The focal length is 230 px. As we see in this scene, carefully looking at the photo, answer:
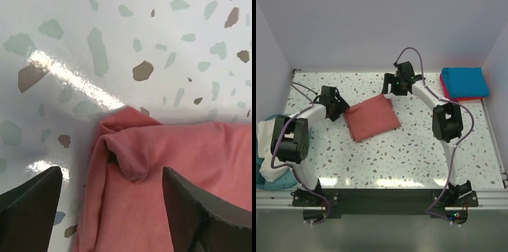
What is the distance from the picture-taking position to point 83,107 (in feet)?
0.541

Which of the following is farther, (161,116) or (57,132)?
(161,116)

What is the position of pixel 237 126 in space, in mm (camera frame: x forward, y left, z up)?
(213, -104, -1)

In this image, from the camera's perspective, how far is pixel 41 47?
5.59 inches

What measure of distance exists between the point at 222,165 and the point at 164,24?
128mm

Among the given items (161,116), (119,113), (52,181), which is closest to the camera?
(52,181)

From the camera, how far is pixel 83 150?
0.569 ft

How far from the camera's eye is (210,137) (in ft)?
0.637

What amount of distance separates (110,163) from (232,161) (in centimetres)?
12.4

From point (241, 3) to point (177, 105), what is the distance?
0.108 m

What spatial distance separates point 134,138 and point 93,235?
83 mm

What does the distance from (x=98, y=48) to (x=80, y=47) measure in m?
0.012

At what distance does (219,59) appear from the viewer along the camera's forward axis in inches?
8.40

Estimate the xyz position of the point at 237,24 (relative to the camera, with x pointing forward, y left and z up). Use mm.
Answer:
(212, -102, 92)

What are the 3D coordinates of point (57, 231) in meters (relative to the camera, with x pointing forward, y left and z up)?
(0.182, 0.056, -0.086)

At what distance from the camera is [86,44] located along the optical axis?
6.07 inches

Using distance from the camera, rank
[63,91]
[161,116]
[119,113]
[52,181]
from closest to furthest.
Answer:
1. [52,181]
2. [63,91]
3. [119,113]
4. [161,116]

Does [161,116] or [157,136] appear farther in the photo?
[161,116]

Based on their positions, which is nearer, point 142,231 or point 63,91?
point 63,91

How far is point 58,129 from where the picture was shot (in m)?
0.160

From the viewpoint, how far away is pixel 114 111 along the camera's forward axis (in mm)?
177

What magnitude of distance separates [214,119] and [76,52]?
0.150 m

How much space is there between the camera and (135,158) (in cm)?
15.4
